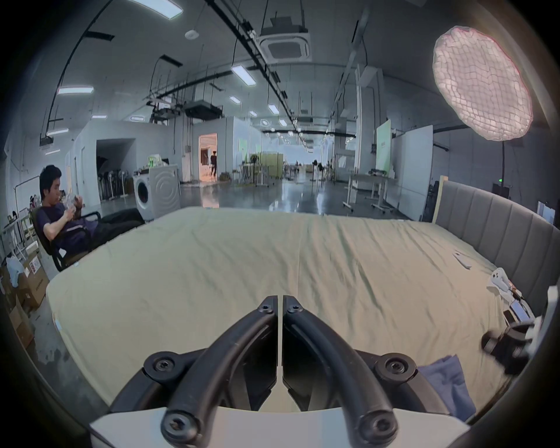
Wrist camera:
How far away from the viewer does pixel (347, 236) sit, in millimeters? Around 724 mm.
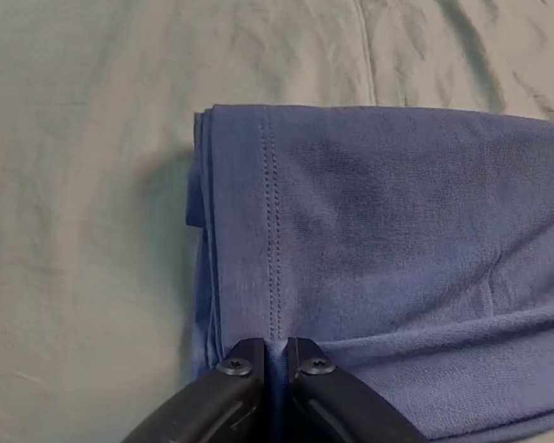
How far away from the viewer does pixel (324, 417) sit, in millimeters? Around 73 mm.
